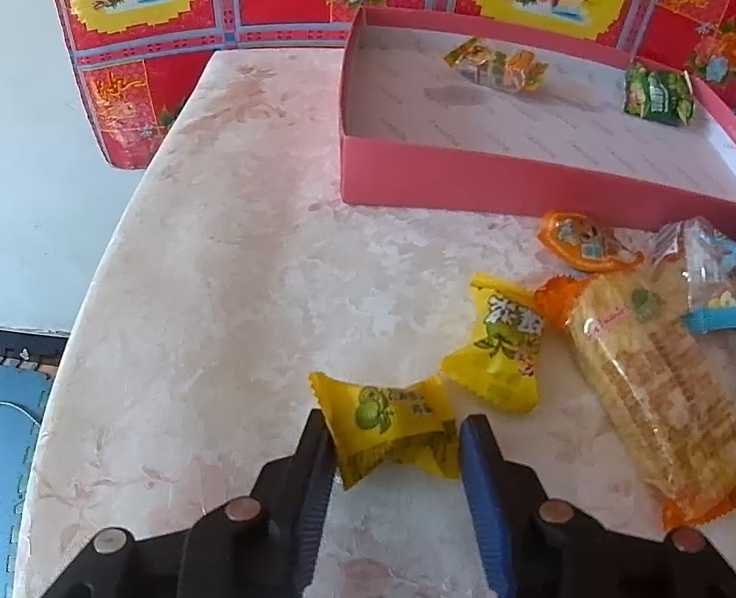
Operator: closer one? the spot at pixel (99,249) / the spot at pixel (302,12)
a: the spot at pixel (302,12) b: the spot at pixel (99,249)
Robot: a
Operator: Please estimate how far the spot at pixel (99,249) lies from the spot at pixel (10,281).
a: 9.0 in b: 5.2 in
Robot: a
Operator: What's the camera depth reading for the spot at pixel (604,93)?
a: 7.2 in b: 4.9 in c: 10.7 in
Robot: c
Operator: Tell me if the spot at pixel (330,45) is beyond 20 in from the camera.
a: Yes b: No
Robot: b
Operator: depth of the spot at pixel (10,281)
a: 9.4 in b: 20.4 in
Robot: b
